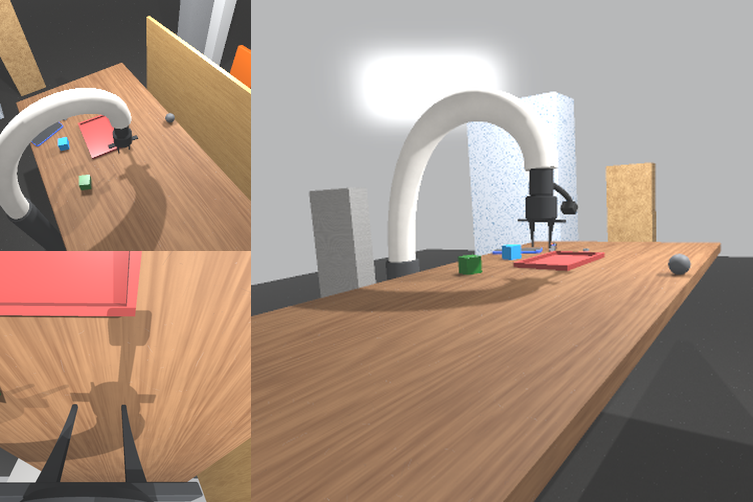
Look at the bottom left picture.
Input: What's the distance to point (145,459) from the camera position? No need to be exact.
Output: I'd estimate 16 inches.
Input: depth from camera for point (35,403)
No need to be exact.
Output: About 8 inches.
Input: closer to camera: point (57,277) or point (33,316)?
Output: Looks like point (57,277).
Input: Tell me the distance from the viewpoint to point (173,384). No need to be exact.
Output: Approximately 8 inches.
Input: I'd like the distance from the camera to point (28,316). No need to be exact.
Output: Approximately 5 inches.
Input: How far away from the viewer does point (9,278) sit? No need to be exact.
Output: It's about 4 inches away.
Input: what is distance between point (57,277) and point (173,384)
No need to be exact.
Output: It comes to 7 inches.
